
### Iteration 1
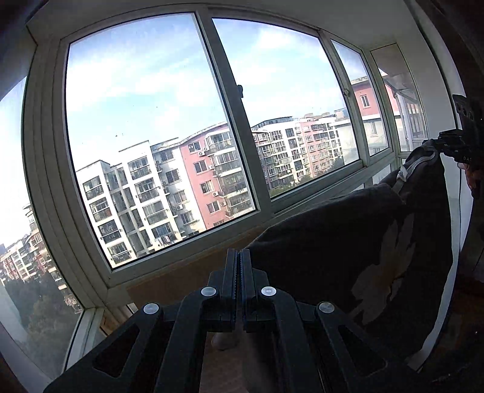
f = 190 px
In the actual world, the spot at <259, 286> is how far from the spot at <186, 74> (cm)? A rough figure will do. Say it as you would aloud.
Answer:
sixty-four centimetres
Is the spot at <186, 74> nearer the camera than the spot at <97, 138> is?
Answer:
no
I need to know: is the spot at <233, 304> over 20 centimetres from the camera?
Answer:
no
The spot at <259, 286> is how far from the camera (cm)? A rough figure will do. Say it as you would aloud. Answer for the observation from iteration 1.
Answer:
eight centimetres
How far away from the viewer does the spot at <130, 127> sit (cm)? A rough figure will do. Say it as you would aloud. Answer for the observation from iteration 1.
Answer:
forty-six centimetres

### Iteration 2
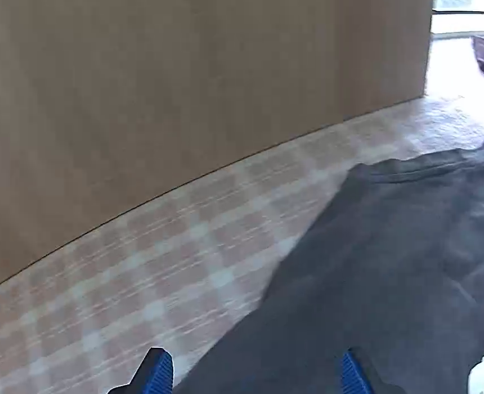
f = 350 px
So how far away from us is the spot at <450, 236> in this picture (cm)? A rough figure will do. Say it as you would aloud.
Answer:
sixteen centimetres
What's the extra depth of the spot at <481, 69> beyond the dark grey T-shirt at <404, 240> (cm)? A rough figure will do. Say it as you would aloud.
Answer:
nine centimetres

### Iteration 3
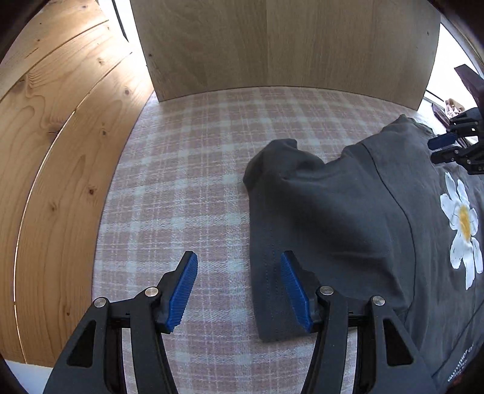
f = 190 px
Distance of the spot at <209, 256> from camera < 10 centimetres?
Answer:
no
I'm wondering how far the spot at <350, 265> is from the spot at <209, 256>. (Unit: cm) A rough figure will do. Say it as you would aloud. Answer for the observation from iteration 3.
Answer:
fourteen centimetres
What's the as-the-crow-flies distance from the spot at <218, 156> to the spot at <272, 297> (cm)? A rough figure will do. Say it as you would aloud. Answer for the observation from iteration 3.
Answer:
eighteen centimetres
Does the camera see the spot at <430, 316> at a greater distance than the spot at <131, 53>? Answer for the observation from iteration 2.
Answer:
no
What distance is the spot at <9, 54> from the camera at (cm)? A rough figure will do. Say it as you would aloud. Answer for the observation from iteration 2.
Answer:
sixteen centimetres
